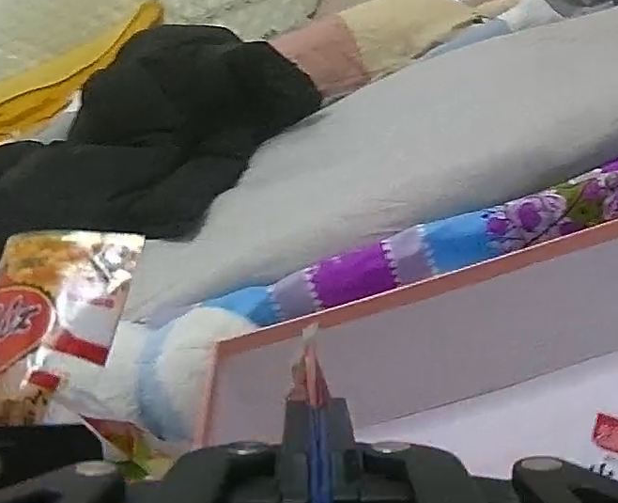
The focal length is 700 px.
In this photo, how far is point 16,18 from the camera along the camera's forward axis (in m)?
1.84

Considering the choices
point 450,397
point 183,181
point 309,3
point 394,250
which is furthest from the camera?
point 309,3

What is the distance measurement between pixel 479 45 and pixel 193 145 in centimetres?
46.8

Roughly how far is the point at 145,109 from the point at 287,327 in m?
0.63

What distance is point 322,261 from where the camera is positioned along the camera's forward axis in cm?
68.3

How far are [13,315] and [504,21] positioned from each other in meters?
1.12

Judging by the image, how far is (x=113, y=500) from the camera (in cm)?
8.4

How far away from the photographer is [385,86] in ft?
3.39

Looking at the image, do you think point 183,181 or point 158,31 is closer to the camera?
point 183,181

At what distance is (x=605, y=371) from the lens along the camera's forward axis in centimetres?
50.5

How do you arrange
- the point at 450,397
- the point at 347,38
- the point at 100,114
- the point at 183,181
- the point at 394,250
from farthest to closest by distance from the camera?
the point at 347,38 > the point at 100,114 > the point at 183,181 > the point at 394,250 > the point at 450,397

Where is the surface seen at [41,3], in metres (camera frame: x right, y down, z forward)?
(-0.773, -0.717, 1.828)

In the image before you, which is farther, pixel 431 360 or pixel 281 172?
pixel 281 172

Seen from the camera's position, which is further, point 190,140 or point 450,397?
point 190,140

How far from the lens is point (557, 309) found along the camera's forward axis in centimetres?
49.9

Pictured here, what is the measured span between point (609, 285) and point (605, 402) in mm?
88

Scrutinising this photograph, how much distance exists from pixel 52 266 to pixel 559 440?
385 mm

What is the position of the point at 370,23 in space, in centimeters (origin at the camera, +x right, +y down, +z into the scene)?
(11.6, -42.8, 126.6)

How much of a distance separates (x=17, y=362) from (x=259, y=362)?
0.32 m

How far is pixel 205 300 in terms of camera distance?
720 mm

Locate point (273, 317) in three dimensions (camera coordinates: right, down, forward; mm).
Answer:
(-34, 64, 677)

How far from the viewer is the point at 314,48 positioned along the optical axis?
124.3 cm

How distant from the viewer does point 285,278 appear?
2.247 feet
